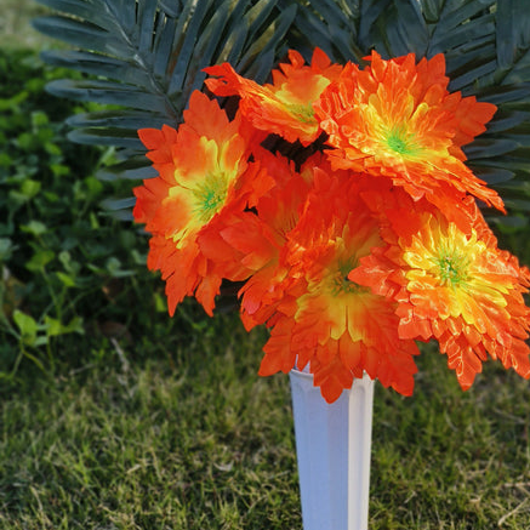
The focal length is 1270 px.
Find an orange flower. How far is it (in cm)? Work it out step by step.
Position in the image: (335, 298)
Endpoints: (318, 167), (340, 393)
Size in pixels = sqrt((340 - 318)^2 + (393 - 167)^2) = 227 px
Physical size: about 18.3 cm
Distance = focal length * physical size / size in pixels = 1270 * 18.3 / 227 = 102.4 cm
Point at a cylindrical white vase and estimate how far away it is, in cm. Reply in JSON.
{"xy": [334, 472], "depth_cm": 122.5}
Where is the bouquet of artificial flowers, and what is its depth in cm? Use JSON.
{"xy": [338, 221], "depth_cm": 103.3}
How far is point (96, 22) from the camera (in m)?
1.189
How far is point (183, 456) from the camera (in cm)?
148.5
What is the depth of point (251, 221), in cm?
102.1
